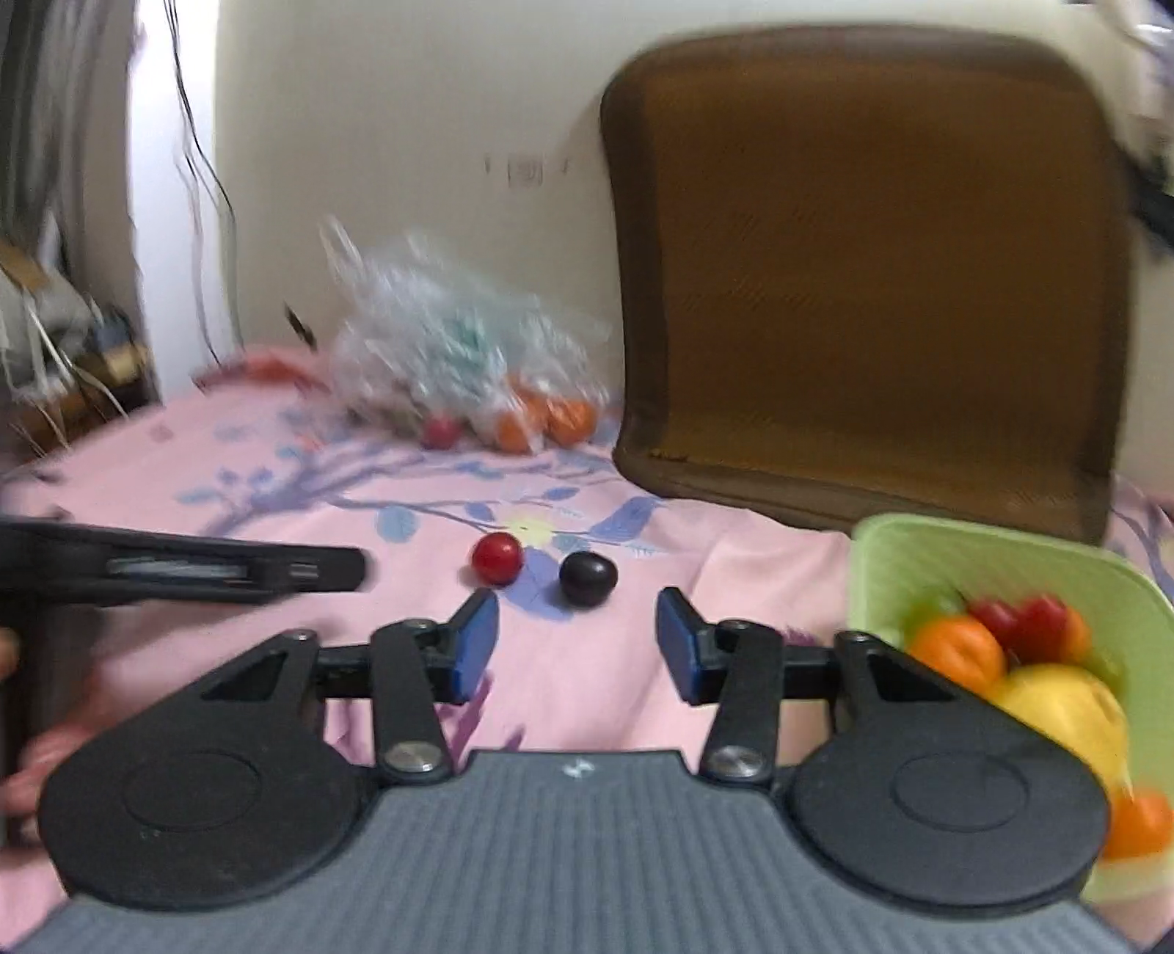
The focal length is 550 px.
### To grasp the dark cherry tomato @ x=587, y=579, what opening width is needed? Reply in plain English.
The width across the dark cherry tomato @ x=587, y=579 works out to 2.6 cm.

### Measure the straight-line distance from the green basket @ x=954, y=557 to the red cherry tomato @ x=497, y=557. Reply in plain English.
The 3D distance between the green basket and the red cherry tomato @ x=497, y=557 comes to 21.1 cm.

